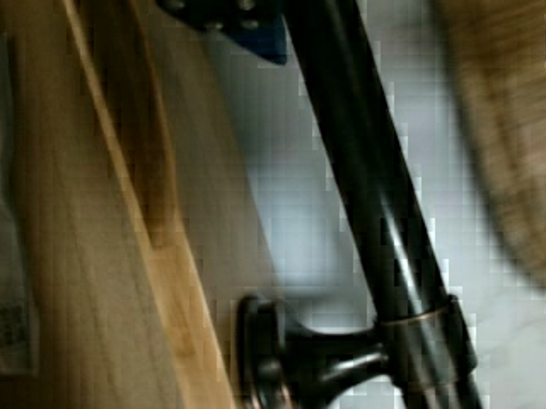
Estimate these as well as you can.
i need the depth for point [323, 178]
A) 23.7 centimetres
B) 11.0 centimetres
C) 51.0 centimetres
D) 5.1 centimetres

A

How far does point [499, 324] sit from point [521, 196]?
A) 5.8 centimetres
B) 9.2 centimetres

A

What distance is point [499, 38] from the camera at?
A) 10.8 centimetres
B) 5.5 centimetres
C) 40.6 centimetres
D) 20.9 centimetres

D

